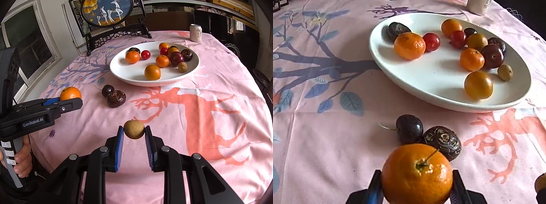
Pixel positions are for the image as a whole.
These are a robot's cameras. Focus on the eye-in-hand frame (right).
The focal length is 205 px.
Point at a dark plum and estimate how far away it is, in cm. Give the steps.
Location: (409, 128)
Edge pixels: (396, 131), (423, 127)
Apparent size = √((423 − 396)² + (131 − 127)²) = 27 px
Real size ≈ 2.7 cm
Depth = focal length × real size / apparent size = 205 × 2.7 / 27 = 20.5 cm
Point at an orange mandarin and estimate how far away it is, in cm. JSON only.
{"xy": [417, 179], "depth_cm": 9.5}
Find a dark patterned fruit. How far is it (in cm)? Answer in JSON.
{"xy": [443, 142], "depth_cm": 19.3}
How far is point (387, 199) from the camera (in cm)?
10.6
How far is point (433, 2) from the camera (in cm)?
50.8
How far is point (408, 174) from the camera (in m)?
0.096
